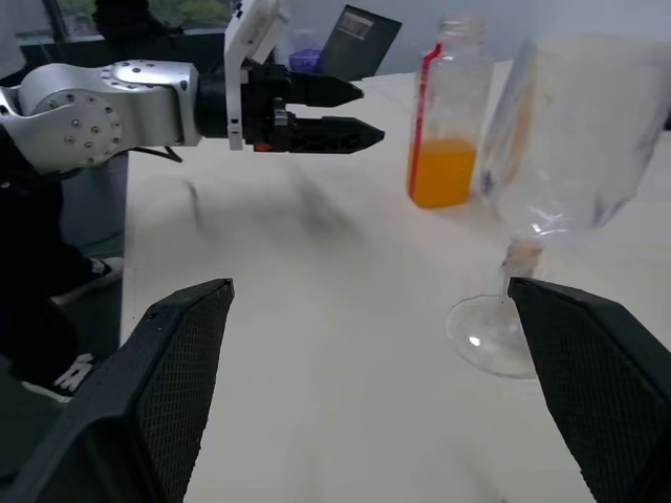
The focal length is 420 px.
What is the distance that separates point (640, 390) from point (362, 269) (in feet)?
0.866

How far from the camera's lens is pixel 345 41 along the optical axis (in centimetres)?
98.1

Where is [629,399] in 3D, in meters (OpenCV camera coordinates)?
(0.046, 0.023, 0.063)

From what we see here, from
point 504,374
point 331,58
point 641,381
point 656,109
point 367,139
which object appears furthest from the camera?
point 331,58

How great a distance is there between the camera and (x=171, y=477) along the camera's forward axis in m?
0.065

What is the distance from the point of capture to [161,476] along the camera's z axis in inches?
2.44

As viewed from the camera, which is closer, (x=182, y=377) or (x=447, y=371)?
(x=182, y=377)

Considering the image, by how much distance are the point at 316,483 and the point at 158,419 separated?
0.529 feet

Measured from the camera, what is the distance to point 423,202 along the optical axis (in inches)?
15.30

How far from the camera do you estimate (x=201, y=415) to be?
0.261ft

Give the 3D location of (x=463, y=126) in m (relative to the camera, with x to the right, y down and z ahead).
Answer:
(0.113, -0.106, 0.352)

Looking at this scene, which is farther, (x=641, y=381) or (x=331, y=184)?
(x=331, y=184)

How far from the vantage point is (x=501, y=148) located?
19.2 centimetres

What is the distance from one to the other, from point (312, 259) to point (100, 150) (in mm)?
179

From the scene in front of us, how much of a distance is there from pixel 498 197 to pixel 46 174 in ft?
1.017

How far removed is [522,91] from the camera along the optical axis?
17.7cm

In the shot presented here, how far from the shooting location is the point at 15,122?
0.897 feet

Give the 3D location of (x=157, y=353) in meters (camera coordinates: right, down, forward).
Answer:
(-0.027, 0.016, 0.063)

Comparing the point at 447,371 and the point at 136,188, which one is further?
the point at 136,188

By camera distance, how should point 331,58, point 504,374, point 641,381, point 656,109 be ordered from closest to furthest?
1. point 641,381
2. point 656,109
3. point 504,374
4. point 331,58

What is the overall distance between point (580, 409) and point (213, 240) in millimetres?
321

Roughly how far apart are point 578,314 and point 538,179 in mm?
127

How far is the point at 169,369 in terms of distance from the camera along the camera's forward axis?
6.5 cm
